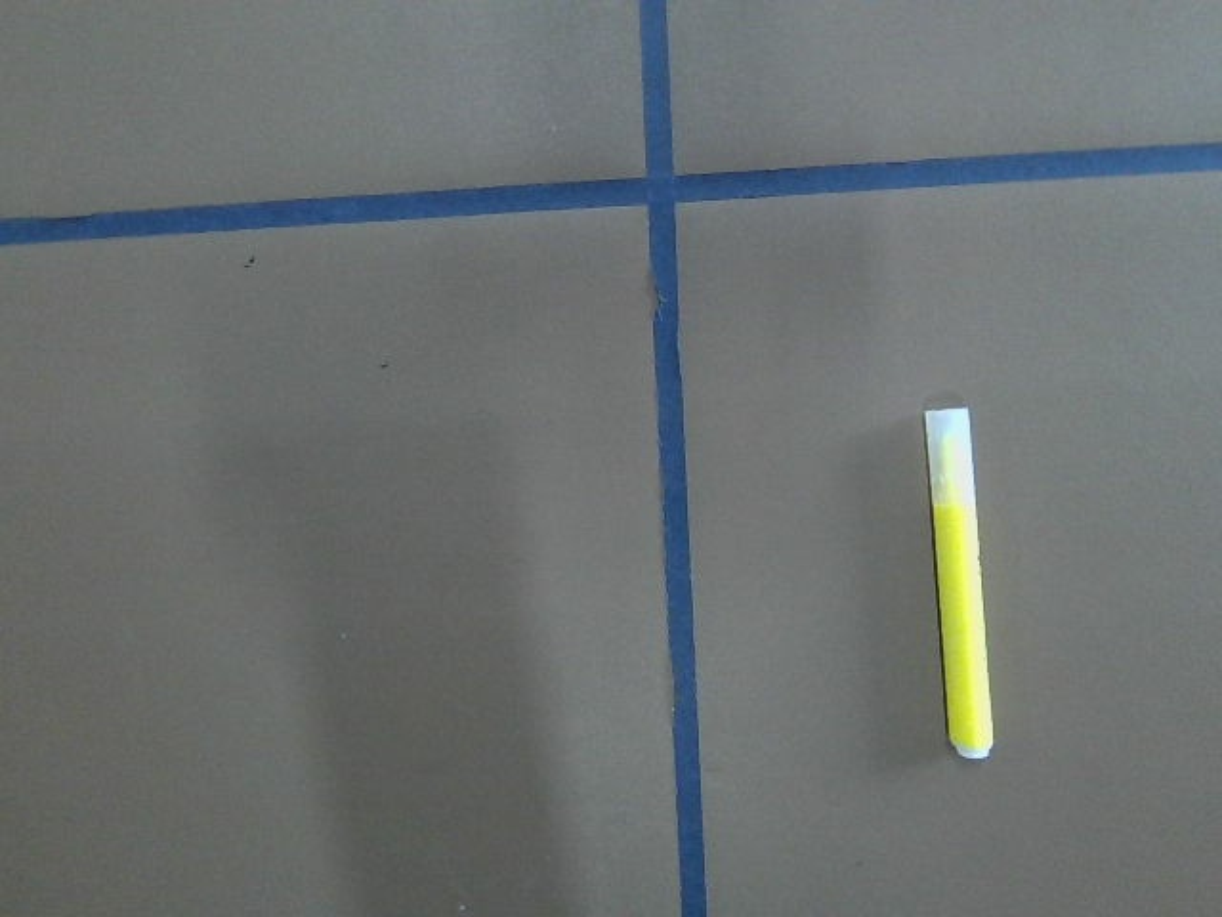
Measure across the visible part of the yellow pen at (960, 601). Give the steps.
Real size ≈ 13.3 cm
Endpoints: (946, 409), (972, 756)
Apparent size = √((972 - 946)² + (756 - 409)²) = 348 px
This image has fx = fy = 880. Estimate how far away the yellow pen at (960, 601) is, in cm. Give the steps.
Depth = focal length × real size / apparent size = 880 × 13.3 / 348 = 33.6 cm
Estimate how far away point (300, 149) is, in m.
0.337
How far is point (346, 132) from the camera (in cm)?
33.6
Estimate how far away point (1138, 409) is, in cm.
33.5
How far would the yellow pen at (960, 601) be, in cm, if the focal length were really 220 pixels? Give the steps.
Depth = focal length × real size / apparent size = 220 × 13.3 / 348 = 8.4 cm
